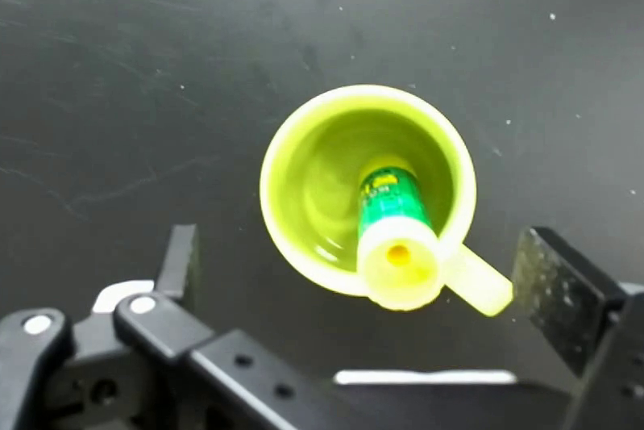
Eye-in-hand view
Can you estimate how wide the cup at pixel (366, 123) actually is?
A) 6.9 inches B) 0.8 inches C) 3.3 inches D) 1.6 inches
C

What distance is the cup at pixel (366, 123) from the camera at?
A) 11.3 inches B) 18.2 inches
A

